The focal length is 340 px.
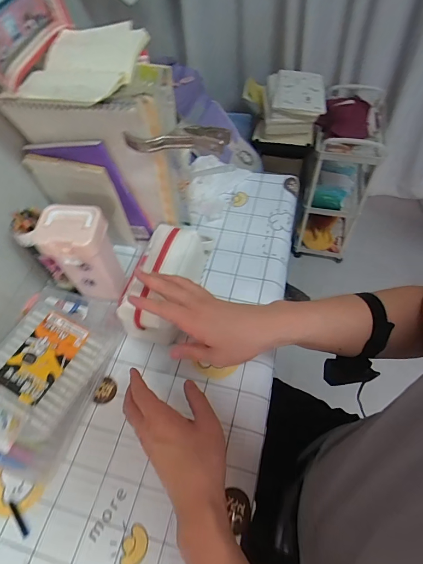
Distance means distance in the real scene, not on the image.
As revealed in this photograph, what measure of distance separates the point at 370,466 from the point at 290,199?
0.518 metres

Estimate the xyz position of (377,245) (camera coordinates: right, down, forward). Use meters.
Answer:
(0.816, -0.178, 1.674)

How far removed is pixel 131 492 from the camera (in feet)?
1.425

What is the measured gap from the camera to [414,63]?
134.6 cm

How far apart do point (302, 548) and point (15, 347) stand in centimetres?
46.5

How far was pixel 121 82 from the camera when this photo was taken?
430mm

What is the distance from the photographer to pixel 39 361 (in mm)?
480

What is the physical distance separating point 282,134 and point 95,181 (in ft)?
2.762

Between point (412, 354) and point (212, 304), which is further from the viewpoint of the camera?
point (412, 354)

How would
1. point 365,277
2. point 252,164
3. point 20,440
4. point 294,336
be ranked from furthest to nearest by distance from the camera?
1. point 365,277
2. point 252,164
3. point 20,440
4. point 294,336

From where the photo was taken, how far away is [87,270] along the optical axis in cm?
50.8

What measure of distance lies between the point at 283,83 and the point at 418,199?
959 millimetres

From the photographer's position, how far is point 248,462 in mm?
449

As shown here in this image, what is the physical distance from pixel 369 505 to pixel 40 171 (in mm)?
591

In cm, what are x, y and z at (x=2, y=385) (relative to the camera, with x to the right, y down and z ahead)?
(-28.2, 14.0, 46.1)

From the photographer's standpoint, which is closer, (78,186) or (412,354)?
(412,354)

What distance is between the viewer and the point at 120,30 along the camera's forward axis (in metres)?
0.452

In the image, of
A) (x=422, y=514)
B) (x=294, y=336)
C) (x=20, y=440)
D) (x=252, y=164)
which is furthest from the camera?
(x=252, y=164)

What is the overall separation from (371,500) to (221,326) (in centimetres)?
21.6

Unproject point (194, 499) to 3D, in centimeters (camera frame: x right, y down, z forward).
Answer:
(-1.5, 19.5, 30.6)

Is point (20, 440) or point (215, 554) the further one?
point (20, 440)

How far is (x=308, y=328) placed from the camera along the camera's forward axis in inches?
15.72

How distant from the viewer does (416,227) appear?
1658mm
